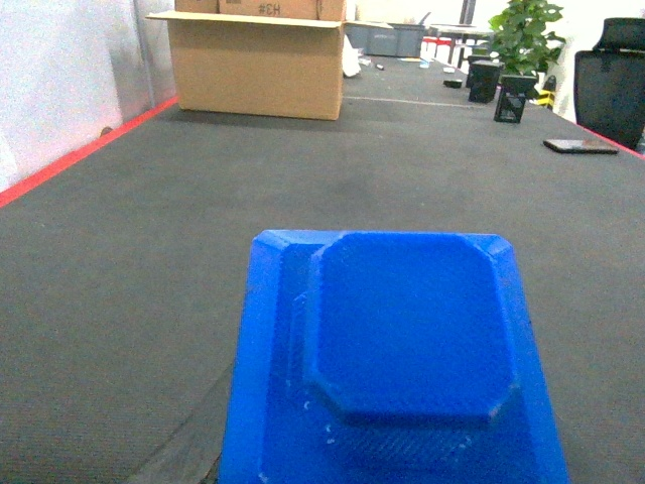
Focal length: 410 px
Prompt: Which object lies further away from the lens, point column 514, row 236 or point column 314, row 18?
A: point column 514, row 236
B: point column 314, row 18
Response: B

Prompt: Camera distance of point column 54, row 195?
A: 187 millimeters
B: 99 millimeters
C: 661 millimeters
D: 351 millimeters
Response: C

Prompt: How far off is point column 110, row 56 from point column 314, row 18?
A: 509 millimeters
B: 337 millimeters
Response: A

Prompt: Compare point column 177, row 303 with point column 110, row 56: which one is closer to the camera?
A: point column 110, row 56
B: point column 177, row 303
Response: B

